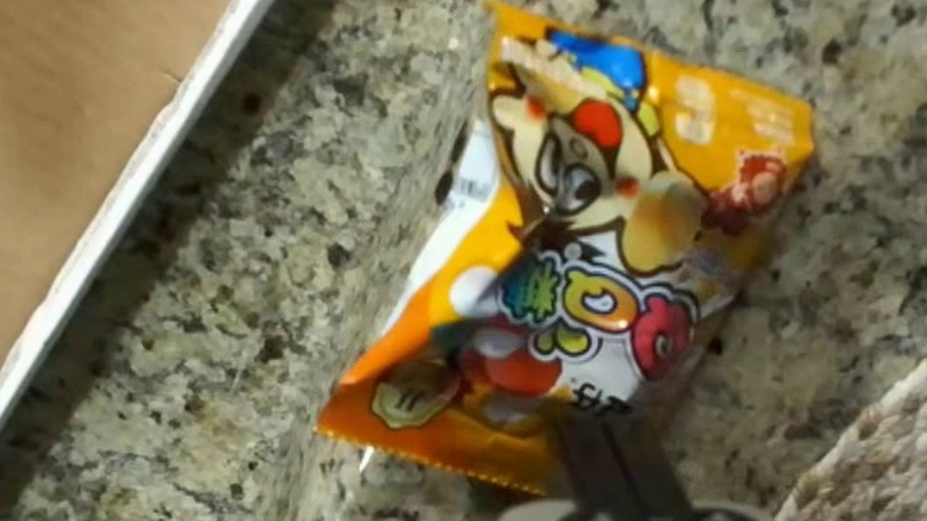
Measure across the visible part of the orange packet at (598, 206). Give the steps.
Physical size ≈ 10.9 cm
Edges: (484, 481), (662, 53)
Apparent size = √((662 − 484)² + (481 − 53)²) = 464 px
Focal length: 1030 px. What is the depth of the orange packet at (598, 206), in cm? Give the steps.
Depth = focal length × physical size ÷ apparent size = 1030 × 10.9 ÷ 464 = 24.2 cm
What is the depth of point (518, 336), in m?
0.237
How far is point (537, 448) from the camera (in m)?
0.253
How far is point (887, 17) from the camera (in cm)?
24.8
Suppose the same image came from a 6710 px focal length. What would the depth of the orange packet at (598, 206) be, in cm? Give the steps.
Depth = focal length × physical size ÷ apparent size = 6710 × 10.9 ÷ 464 = 157.6 cm
